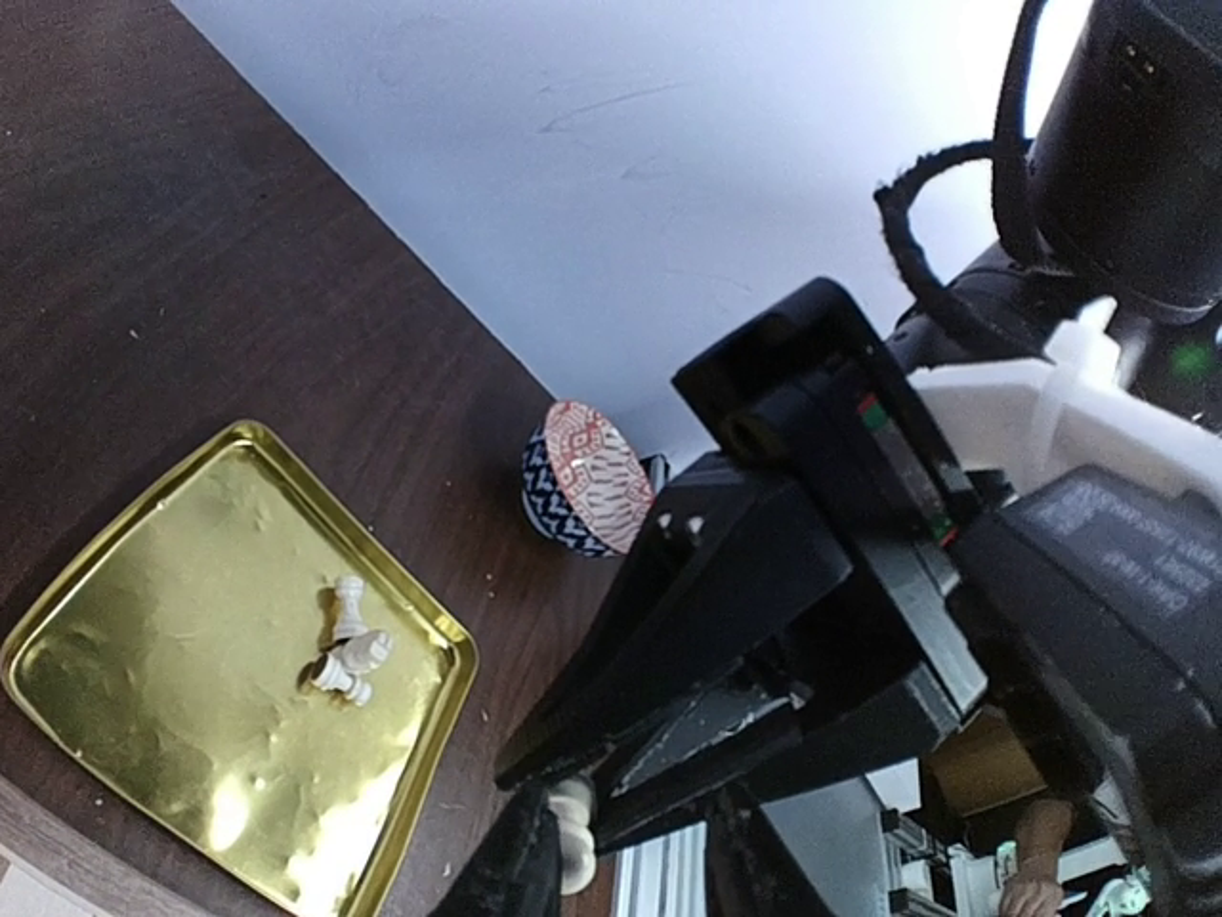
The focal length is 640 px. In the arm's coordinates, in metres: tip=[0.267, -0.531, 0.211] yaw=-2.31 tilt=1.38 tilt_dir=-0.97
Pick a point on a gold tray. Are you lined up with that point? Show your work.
Gold tray: at (159, 658)
Spot straight below the gripper: (568, 827)
Offset right in the picture ≈ -0.058 m
Offset up in the picture ≈ 0.065 m
Picture right, in the arm's axes = (cos(yaw), sin(yaw)) = (cos(-2.31), sin(-2.31)) = (-0.674, -0.739)
Picture up, in the arm's axes = (-sin(yaw), cos(yaw)) = (0.739, -0.674)
Move = offset right · picture right + offset up · picture up = -0.058 · (-0.674, -0.739) + 0.065 · (0.739, -0.674) = (0.087, -0.001) m
New position = tip + move = (0.267, -0.531) + (0.087, -0.001) = (0.354, -0.532) m
Length of the move = √(0.087² + (-0.001)²) = 0.087 m
Lined up (within 0.02 m)? 0.087 ≥ 0.02, so no
